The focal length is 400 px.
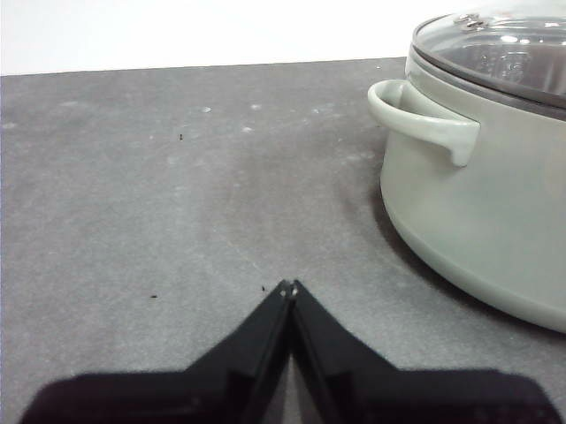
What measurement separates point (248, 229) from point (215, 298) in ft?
0.249

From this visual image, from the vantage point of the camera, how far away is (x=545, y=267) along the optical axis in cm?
20.6

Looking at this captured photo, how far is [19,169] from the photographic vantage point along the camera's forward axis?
406mm

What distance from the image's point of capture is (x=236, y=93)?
1.941 ft

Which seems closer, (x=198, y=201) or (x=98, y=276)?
(x=98, y=276)

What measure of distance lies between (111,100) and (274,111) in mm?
232

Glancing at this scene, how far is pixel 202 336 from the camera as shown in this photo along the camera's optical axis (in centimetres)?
24.1

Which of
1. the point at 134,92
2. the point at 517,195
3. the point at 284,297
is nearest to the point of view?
the point at 284,297

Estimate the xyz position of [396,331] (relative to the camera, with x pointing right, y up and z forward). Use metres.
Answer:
(0.065, -0.072, 0.244)

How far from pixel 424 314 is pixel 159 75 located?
57.8 centimetres

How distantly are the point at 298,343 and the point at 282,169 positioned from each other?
31.2 cm

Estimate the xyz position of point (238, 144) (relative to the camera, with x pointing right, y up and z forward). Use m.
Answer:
(-0.058, 0.077, 0.452)

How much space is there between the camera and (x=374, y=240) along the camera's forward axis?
1.028 ft

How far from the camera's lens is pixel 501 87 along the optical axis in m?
0.190

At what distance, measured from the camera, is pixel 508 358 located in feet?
0.748

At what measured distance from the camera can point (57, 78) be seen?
2.135 feet
